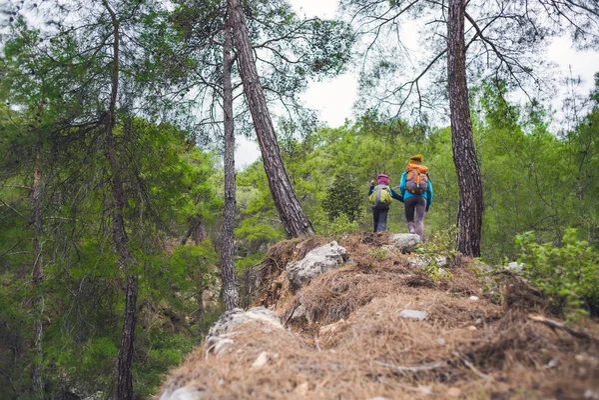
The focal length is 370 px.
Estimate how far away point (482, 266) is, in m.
3.87
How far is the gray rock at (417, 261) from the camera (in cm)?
433.2
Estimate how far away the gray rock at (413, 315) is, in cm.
258.5
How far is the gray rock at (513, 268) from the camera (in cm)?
354.7
